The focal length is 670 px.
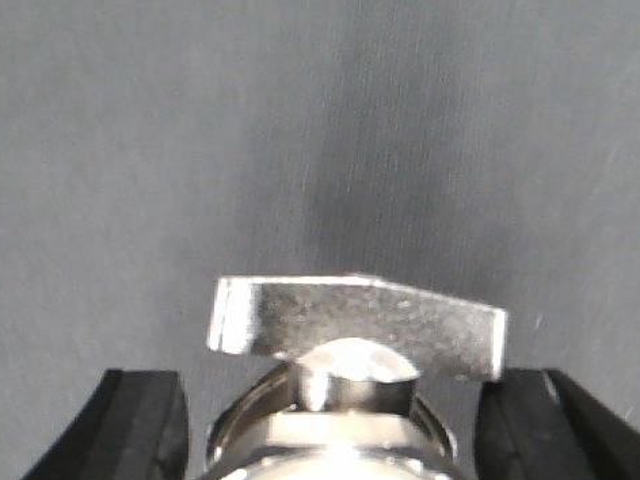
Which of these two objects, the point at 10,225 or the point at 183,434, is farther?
the point at 10,225

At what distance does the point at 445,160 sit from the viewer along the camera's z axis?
310 millimetres

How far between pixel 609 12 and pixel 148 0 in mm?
223

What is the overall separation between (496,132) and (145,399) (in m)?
0.25

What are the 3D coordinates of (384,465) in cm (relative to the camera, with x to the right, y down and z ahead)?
(0.8, 2.9, 8.6)

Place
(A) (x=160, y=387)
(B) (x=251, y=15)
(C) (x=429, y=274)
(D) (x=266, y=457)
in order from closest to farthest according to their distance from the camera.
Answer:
(D) (x=266, y=457) < (A) (x=160, y=387) < (C) (x=429, y=274) < (B) (x=251, y=15)

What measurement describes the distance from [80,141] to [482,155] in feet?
0.61

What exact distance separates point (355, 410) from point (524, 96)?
0.25 metres

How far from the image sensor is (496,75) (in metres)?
0.32

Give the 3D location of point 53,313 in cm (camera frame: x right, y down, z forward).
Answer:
(-11.6, 3.2, 29.5)

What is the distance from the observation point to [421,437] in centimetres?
9.6

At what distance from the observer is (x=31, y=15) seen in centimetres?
32.3

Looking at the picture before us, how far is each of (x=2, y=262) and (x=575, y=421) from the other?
26.9cm

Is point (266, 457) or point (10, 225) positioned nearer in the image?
point (266, 457)

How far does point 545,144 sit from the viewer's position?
311 millimetres

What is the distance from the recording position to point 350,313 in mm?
105

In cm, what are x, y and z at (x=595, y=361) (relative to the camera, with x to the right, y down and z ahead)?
(12.0, 5.3, 29.1)

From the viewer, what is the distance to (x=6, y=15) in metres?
0.32

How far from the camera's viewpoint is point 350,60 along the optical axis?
319 mm

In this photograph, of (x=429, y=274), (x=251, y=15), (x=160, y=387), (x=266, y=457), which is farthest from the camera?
(x=251, y=15)

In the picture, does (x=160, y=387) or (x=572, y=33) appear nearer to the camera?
(x=160, y=387)

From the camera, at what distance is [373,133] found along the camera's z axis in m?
0.31

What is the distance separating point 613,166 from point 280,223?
0.16 meters
